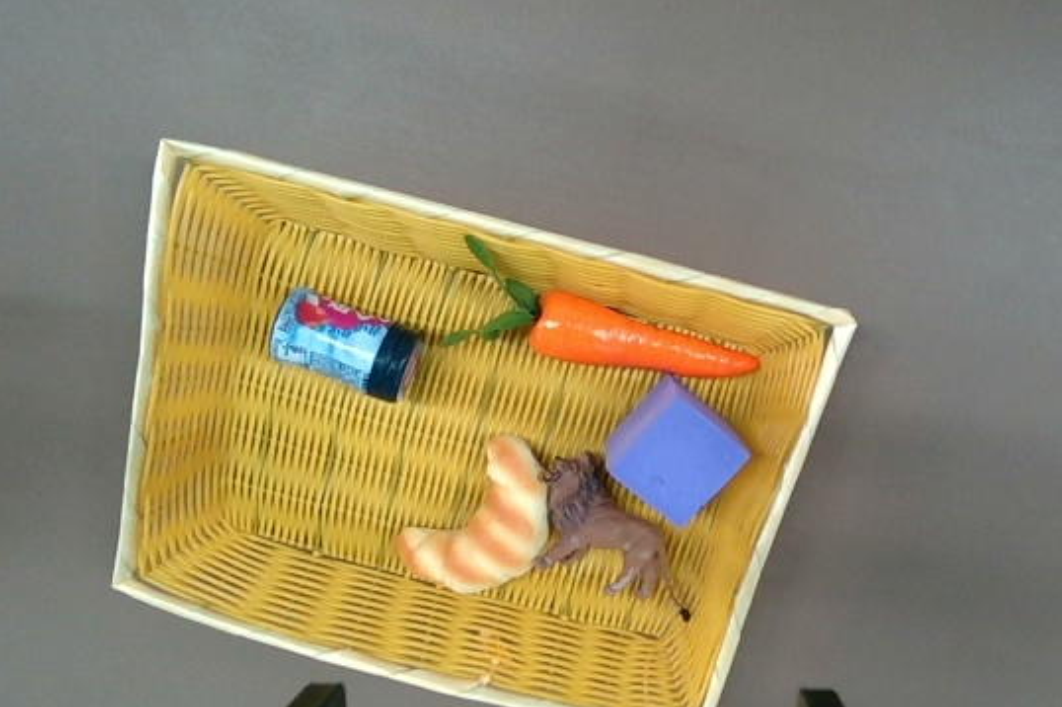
which is bigger, the yellow basket at pixel <273, 478> or the purple block at pixel <672, 453>, in real life? -> The yellow basket
In the wrist camera's frame, what's the left/right, up/down and forward/back translation from the yellow basket at pixel <273, 478> to the carrot at pixel <575, 326>? (Unit: meters) -> Right 0.210 meters, up 0.095 meters, back 0.061 meters
In the frame, is the purple block at pixel <672, 453> to the right or to the left of the yellow basket at pixel <273, 478>? -> Right
The croissant stays put; if you carried the yellow basket at pixel <273, 478> there, would you move it right or left across the image? -> Right
